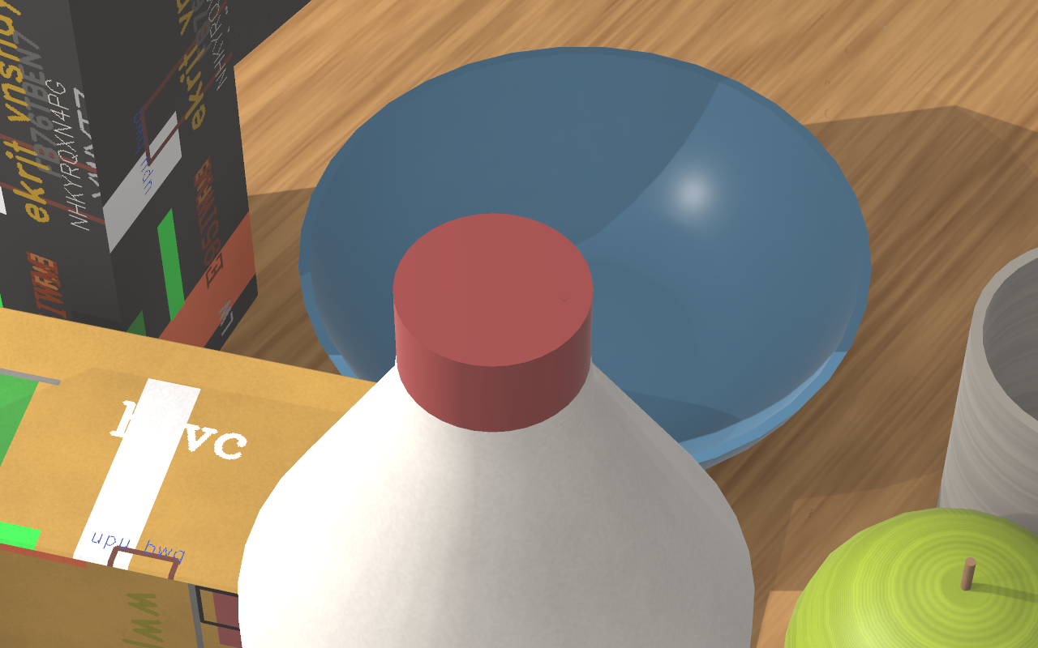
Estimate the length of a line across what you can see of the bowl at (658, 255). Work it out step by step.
True span ≈ 15.4 cm
Edge pixels: (325, 169), (865, 309)
Span in the image = sqrt((865 - 325)^2 + (309 - 169)^2) = 558 px
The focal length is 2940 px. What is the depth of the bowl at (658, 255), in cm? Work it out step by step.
Distance from the camera = focal length * true span / span in the image = 2940 * 15.4 / 558 = 81.1 cm
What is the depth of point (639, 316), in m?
0.834
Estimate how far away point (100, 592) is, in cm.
70.6
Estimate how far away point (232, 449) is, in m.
0.717
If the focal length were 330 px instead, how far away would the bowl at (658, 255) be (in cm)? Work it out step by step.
Distance from the camera = focal length * true span / span in the image = 330 * 15.4 / 558 = 9.1 cm
